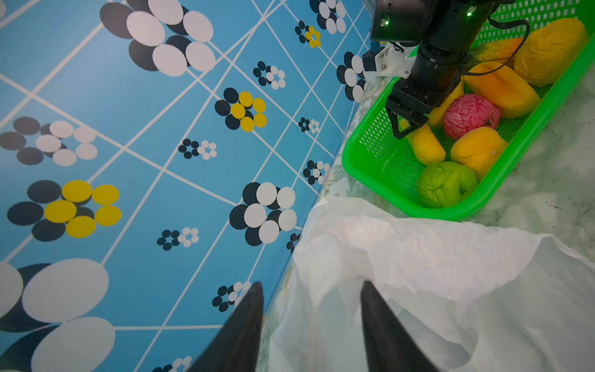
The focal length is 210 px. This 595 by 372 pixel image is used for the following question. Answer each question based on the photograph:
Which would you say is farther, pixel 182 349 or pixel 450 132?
pixel 182 349

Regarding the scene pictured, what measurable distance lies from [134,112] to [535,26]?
2.237 feet

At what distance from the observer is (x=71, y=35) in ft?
1.073

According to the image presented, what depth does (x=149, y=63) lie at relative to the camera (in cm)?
38.4

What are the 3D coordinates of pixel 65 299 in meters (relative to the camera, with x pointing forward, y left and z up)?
(0.332, 0.389, -0.188)

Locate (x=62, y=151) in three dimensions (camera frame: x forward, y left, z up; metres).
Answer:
(0.326, 0.387, 0.031)

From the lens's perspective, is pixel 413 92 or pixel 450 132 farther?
pixel 450 132

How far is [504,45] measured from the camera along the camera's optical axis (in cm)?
34.7

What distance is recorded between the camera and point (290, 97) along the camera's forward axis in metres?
0.555

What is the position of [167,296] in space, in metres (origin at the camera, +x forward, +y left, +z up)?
(0.410, 0.281, -0.227)

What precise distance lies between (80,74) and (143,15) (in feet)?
0.472

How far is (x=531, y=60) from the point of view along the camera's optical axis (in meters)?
0.290

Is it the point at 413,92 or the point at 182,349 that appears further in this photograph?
the point at 182,349

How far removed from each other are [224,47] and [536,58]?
0.539 metres

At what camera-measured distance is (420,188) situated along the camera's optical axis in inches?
12.14

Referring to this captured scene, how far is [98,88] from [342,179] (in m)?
0.499

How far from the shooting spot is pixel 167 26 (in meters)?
0.397

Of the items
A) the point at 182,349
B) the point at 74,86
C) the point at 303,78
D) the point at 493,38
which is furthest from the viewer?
the point at 303,78

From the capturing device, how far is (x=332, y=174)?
0.581m

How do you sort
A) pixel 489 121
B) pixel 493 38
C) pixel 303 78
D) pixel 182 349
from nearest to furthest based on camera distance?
1. pixel 489 121
2. pixel 493 38
3. pixel 182 349
4. pixel 303 78

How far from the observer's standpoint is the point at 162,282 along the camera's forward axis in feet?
1.328

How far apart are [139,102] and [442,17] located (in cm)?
47.9

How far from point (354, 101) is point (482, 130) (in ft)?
1.466
